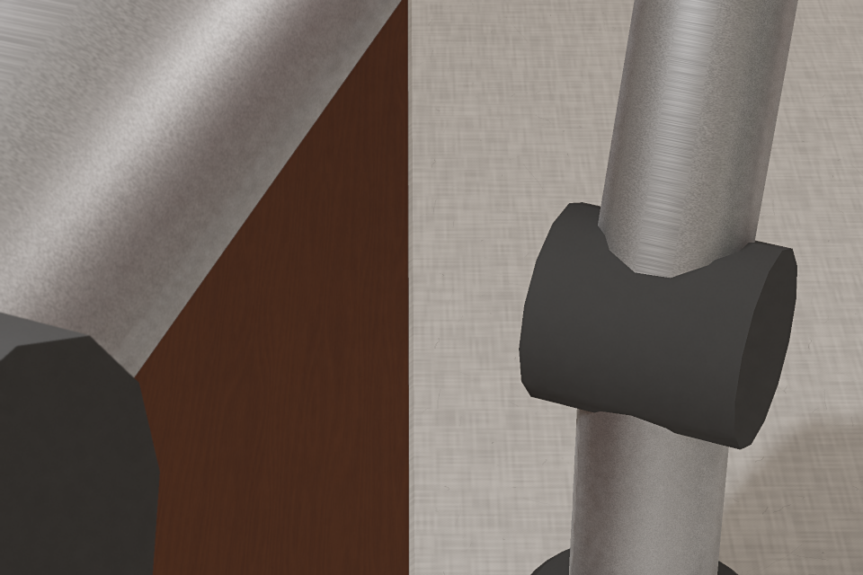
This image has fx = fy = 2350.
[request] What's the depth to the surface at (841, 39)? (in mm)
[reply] 1290mm.
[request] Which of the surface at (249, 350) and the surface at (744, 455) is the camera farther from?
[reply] The surface at (249, 350).
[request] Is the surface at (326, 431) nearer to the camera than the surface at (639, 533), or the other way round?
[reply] The surface at (639, 533).
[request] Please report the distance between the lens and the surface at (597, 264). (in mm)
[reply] 736mm.
